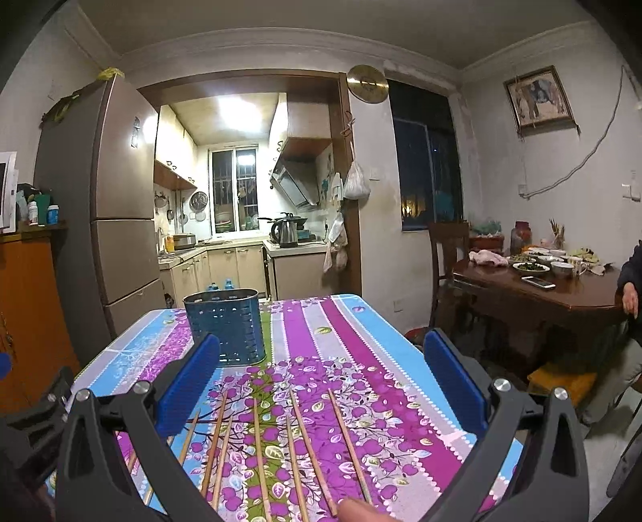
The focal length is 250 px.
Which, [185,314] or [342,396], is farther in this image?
[185,314]

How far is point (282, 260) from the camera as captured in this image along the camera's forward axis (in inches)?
72.07

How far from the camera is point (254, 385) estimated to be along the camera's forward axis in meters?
0.39

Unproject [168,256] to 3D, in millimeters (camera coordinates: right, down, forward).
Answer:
(-1471, -89, 2029)

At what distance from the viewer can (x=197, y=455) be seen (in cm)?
21.7

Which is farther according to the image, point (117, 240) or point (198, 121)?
point (198, 121)

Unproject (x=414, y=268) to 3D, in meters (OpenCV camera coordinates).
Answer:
(0.721, 0.018, 1.847)

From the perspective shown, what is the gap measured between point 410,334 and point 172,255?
7.534 feet

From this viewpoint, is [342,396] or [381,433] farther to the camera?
[342,396]

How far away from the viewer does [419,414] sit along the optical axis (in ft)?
0.95

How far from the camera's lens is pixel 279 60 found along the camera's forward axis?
1.30 meters

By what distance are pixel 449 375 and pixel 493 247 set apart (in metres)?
2.16

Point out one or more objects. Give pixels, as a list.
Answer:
- dark dining table (538, 293)

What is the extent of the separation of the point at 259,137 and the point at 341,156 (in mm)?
2213

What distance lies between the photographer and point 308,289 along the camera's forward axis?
6.334 feet

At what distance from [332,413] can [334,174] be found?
1.80 m

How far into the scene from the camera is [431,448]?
0.22 m

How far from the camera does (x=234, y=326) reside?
430 mm
